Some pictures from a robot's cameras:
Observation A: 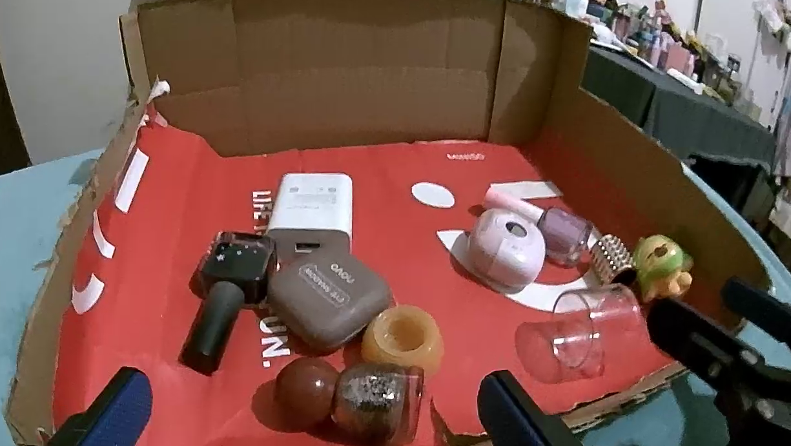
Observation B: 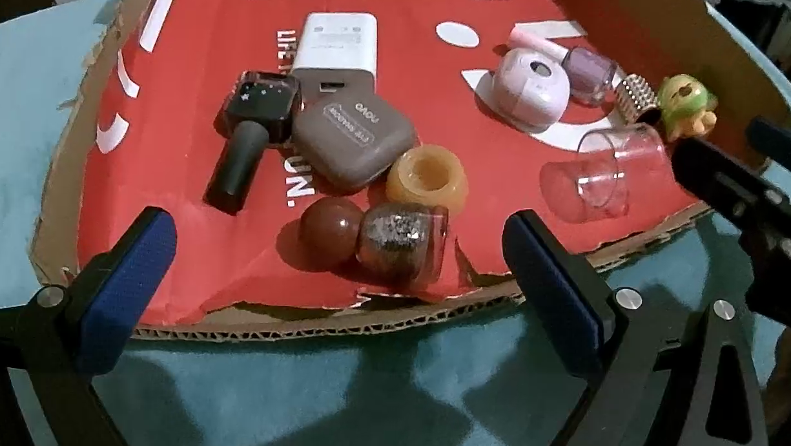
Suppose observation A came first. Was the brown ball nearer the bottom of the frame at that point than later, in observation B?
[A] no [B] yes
B
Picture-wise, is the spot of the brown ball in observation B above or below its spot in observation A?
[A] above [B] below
A
